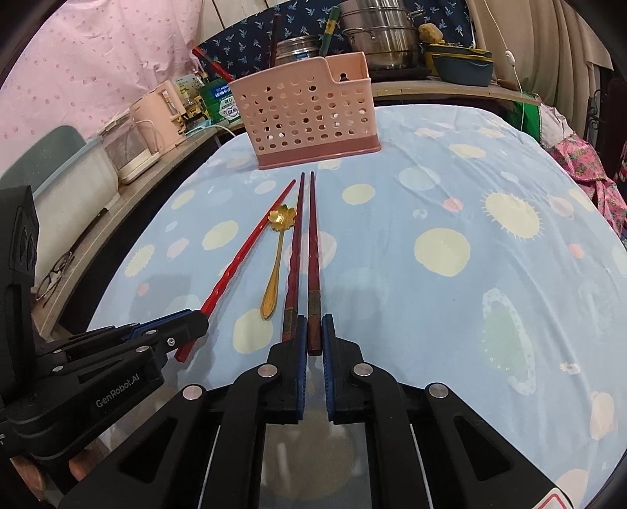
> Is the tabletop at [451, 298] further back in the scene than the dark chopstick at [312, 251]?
nope
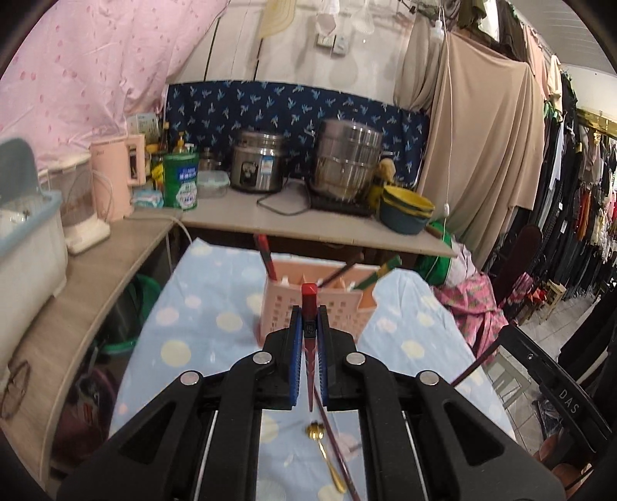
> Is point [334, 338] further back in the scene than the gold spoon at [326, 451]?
nope
